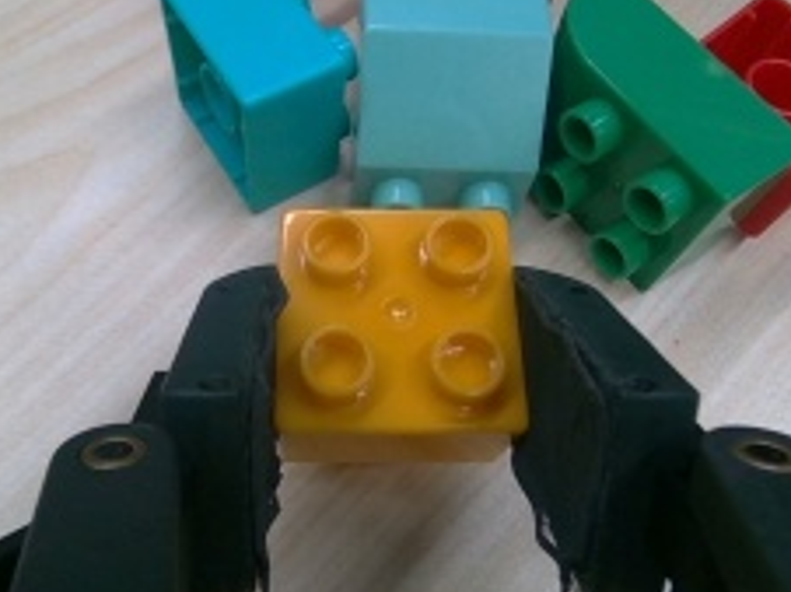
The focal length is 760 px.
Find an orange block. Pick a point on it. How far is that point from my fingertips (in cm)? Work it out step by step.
Where the fingertips would meet: at (396, 345), depth ≈ 11.4 cm
Orange block: at (397, 327), depth ≈ 9.1 cm
Ahead = object depth − fingertip depth = 9.1 − 11.4 = -2.3 cm
Right of the fingertips ≈ -0.2 cm
Down from the fingertips ≈ -0.4 cm
Straight-line distance = √(ahead² + right² + down²) = √((-2.3)² + (-0.2)² + (-0.4)²) = 2.3 cm
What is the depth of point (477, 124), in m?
0.128
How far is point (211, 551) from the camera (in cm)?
7.5
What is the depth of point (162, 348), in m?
0.133
